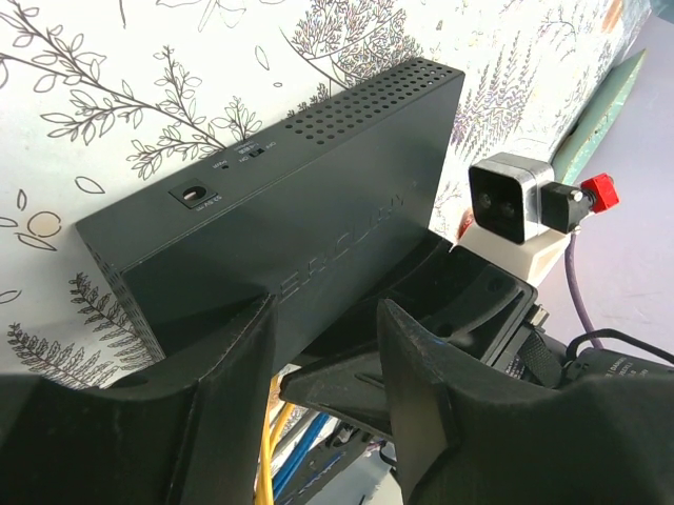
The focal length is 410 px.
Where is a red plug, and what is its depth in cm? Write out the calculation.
Pixel: (602, 188)
Endpoints: (594, 178), (609, 208)
Apparent size = sqrt((609 - 594)^2 + (208 - 178)^2) = 34 px
Real size ≈ 1.8 cm
Depth = focal length * real size / apparent size = 410 * 1.8 / 34 = 21.7 cm
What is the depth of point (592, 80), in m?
0.51
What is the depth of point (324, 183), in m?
0.14
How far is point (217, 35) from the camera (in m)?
0.11
